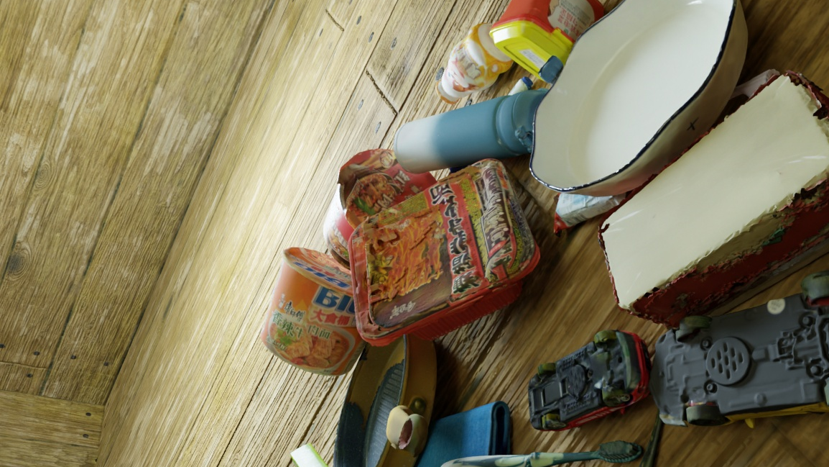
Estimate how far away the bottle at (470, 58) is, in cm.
78.6
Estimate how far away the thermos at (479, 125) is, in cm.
71.2
